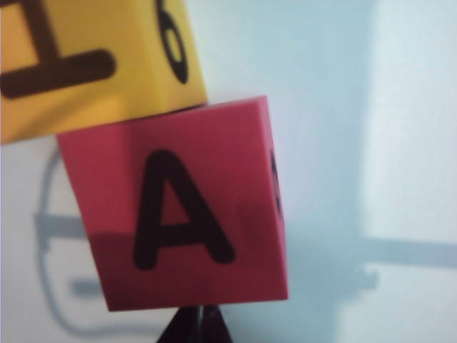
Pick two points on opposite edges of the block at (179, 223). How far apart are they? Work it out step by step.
Actual span: about 5.0 cm
Endpoints: (161, 115), (193, 304)
Span in pixels = sqrt((193 - 161)^2 + (304 - 115)^2) = 192 px
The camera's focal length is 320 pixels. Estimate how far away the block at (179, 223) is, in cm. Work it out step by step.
Distance from the camera = focal length * actual span / span in pixels = 320 * 5.0 / 192 = 8.3 cm
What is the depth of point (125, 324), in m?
0.155
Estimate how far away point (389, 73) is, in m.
0.114
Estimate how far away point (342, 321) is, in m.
0.140
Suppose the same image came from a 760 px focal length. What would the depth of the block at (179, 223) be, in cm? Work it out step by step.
Distance from the camera = focal length * actual span / span in pixels = 760 * 5.0 / 192 = 19.8 cm
